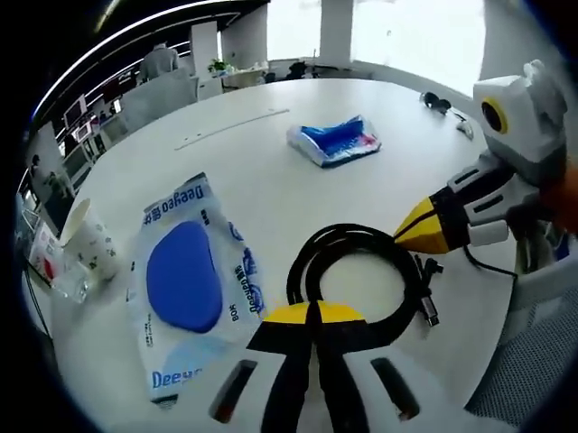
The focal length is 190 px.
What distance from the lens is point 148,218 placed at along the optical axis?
171mm

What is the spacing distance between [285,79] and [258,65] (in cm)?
112.9

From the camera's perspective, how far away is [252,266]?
0.145 m

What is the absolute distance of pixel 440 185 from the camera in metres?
0.239

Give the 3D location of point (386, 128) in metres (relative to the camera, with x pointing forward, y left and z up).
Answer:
(0.372, -0.181, 0.213)

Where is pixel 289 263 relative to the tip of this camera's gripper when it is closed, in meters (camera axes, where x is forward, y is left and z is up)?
(0.033, 0.012, 0.015)

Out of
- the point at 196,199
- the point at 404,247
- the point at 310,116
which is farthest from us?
the point at 310,116

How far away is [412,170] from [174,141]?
1.661 ft

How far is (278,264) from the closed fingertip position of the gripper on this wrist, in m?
0.041

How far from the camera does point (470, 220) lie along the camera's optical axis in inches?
3.75

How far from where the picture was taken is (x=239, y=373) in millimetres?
49

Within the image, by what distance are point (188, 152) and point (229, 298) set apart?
30.9 centimetres

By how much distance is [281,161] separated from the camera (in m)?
0.259

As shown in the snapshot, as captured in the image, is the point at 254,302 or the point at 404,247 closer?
the point at 254,302

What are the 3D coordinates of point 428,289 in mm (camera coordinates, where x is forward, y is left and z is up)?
(131, -103, -57)

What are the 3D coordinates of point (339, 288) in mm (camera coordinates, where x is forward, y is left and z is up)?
(143, -26, -52)

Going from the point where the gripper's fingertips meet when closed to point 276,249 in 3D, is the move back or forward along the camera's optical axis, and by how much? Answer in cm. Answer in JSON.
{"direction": "forward", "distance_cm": 4.2}

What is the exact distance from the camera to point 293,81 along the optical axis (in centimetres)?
83.0

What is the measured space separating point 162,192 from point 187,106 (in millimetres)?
709

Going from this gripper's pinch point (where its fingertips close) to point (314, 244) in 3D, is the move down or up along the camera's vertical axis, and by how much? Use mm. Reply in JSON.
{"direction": "up", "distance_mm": 31}

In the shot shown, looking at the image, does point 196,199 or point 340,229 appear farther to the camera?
point 196,199

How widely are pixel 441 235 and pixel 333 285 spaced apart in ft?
0.298

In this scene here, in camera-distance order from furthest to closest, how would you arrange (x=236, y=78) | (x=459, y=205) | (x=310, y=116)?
(x=236, y=78), (x=310, y=116), (x=459, y=205)

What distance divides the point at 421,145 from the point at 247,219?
0.371 meters

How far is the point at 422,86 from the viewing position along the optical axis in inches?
57.16

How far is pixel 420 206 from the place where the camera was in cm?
14.4

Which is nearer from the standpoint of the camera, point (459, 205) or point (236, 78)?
point (459, 205)
